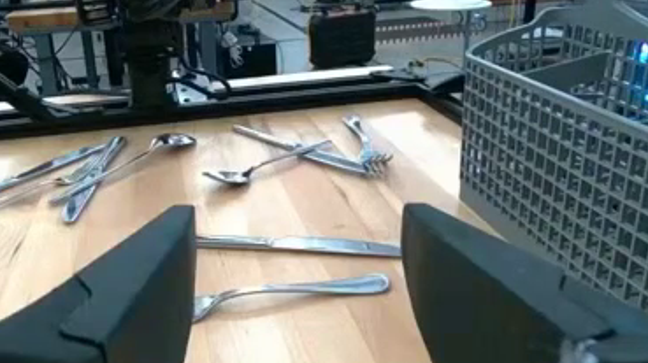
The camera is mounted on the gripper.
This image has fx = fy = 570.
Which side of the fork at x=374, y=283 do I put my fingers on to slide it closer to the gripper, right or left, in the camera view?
right

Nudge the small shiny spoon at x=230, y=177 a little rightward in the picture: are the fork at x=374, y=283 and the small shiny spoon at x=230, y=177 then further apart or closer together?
closer together

